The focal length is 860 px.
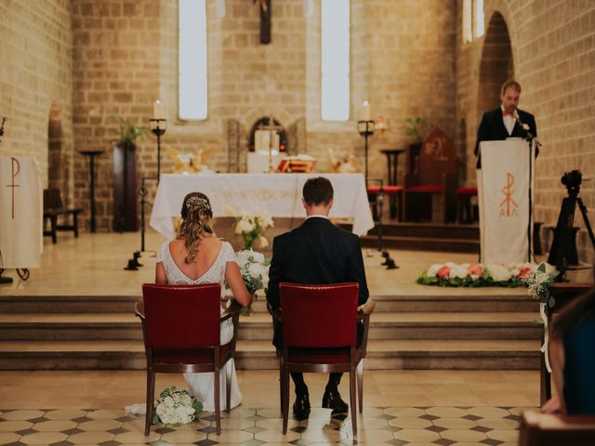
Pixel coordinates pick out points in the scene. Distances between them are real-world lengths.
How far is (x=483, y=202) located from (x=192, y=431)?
13.5ft

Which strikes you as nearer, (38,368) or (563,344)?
(563,344)

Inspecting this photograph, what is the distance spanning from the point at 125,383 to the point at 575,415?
4.18 m

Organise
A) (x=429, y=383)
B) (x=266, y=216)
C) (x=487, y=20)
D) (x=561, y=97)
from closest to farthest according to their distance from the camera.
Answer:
(x=429, y=383) < (x=266, y=216) < (x=561, y=97) < (x=487, y=20)

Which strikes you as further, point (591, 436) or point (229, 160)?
point (229, 160)

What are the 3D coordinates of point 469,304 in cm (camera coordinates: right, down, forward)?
(140, 66, 704)

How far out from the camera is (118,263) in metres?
9.61

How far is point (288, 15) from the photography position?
1519 cm

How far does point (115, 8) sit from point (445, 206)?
22.8 feet

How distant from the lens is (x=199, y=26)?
1560 centimetres

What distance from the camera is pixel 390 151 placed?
14383 mm

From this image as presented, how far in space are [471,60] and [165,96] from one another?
211 inches

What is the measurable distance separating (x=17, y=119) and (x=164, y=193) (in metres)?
4.65

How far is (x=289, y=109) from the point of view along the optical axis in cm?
1524

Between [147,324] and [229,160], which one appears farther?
[229,160]

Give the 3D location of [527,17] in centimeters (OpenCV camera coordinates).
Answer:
(293, -262, 1098)

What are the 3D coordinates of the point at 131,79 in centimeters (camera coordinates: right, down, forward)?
(-294, -254, 1527)

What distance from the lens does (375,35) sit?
601 inches

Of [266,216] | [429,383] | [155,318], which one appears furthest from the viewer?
[266,216]

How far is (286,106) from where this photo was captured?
50.0 ft

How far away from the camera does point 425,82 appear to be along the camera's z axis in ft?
50.5

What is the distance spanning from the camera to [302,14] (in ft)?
49.8

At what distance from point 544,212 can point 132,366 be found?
6171 millimetres
